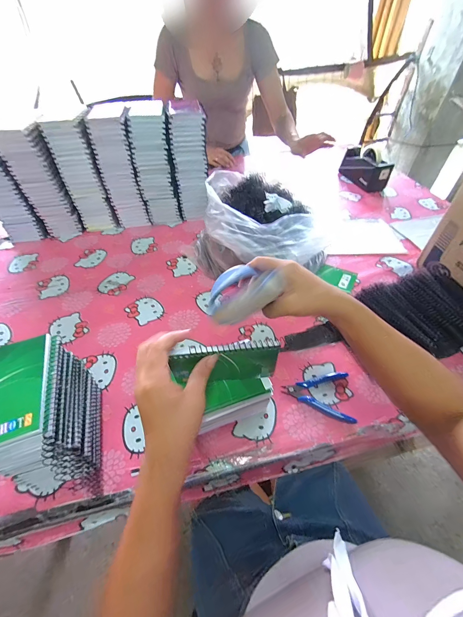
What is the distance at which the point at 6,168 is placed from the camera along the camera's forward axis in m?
0.636

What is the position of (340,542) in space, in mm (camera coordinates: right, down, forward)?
(100, 216, 242)

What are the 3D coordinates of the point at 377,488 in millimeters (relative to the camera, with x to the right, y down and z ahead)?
(623, 768, 1119)

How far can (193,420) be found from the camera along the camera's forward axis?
0.254 metres

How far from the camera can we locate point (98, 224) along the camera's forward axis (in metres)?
0.807

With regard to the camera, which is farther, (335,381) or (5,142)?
(5,142)

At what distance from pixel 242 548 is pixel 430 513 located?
3.399 ft

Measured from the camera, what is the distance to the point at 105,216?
2.594 feet

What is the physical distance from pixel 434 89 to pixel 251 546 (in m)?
2.440

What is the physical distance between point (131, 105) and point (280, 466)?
90.4 cm

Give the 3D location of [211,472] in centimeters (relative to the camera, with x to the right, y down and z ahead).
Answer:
(-3.0, 24.1, 38.6)

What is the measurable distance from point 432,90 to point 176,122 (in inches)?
75.45

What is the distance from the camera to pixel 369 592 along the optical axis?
7.60 inches

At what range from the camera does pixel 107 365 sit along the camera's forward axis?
50.7cm

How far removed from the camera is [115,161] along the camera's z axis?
2.280 ft

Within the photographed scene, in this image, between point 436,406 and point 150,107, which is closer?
point 436,406

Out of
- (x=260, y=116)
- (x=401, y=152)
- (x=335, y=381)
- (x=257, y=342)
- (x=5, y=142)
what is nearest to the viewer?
(x=335, y=381)

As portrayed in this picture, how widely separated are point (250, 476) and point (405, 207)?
0.937 metres

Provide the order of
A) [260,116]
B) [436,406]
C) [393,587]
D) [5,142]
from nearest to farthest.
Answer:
[393,587] < [436,406] < [5,142] < [260,116]

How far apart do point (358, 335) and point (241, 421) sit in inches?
9.29

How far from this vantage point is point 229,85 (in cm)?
99.6

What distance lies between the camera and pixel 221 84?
0.992 meters
